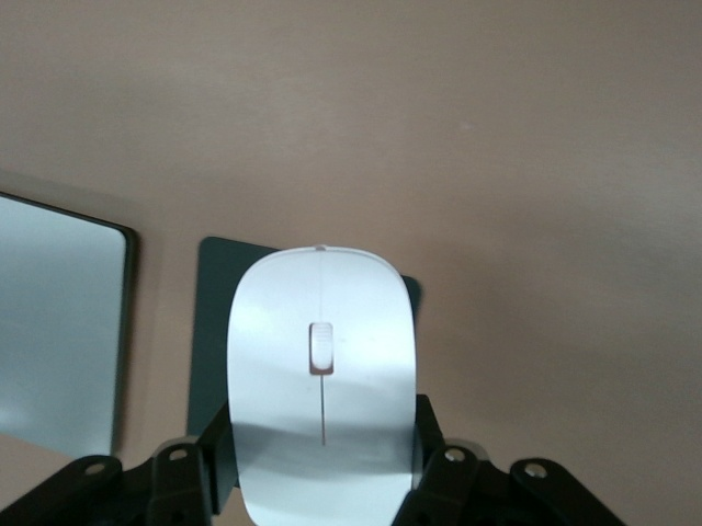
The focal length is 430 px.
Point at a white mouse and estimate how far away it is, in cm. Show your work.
Location: (323, 367)
Opposite edges: (228, 386), (415, 386)
Apparent size = 415 - 228 = 187 px
Actual size ≈ 5.6 cm
Distance from the camera = focal length × actual size / apparent size = 430 × 5.6 / 187 = 12.9 cm
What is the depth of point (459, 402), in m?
0.30
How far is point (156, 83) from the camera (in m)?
0.28
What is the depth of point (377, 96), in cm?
26.4
